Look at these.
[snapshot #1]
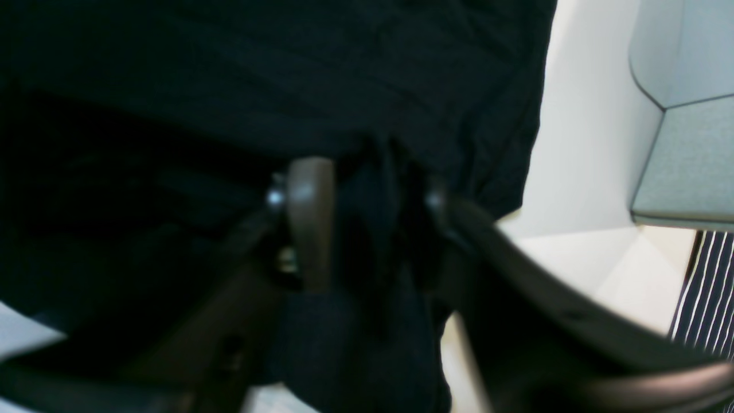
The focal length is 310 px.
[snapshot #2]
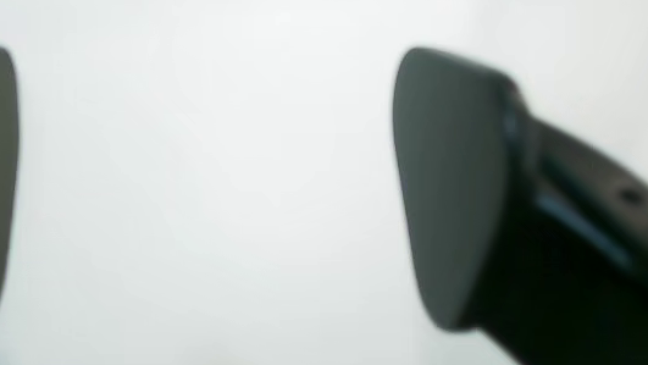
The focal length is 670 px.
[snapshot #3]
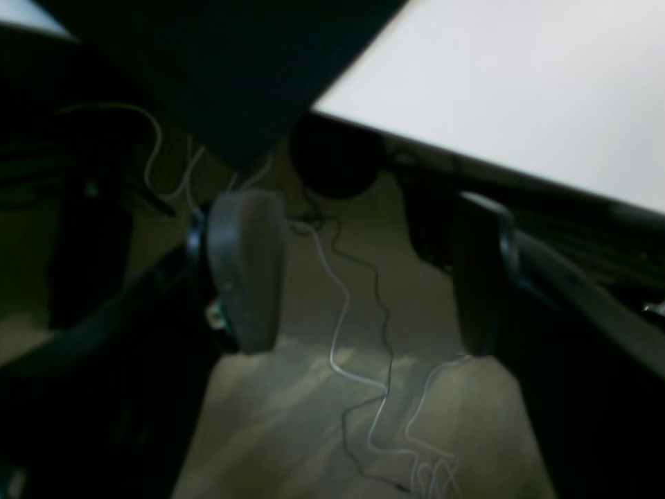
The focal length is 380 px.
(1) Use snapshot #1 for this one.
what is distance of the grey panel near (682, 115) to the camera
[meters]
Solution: Looks like 0.284 meters.
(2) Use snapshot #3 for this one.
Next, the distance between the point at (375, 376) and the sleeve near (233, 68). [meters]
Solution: ~1.112 meters
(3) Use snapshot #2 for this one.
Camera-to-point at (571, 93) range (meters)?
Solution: 0.325 meters.
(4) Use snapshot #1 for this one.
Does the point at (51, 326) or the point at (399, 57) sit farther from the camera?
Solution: That's the point at (399, 57).
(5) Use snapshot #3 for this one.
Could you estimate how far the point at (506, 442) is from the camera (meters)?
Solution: The depth is 1.389 meters.
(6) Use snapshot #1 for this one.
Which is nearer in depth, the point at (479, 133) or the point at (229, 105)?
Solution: The point at (229, 105), by the look of it.
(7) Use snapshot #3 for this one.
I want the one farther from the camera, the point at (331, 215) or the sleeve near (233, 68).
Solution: The point at (331, 215) is further away.
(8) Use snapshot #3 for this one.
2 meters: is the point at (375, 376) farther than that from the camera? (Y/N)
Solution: N
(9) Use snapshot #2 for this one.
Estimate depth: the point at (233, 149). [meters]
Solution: 0.258 meters.
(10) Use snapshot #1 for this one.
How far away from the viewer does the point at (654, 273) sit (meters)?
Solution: Depth: 0.289 meters.
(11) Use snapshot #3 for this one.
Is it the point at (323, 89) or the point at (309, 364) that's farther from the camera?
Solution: The point at (309, 364).
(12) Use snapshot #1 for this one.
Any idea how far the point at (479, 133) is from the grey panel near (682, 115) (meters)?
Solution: About 0.241 meters apart.
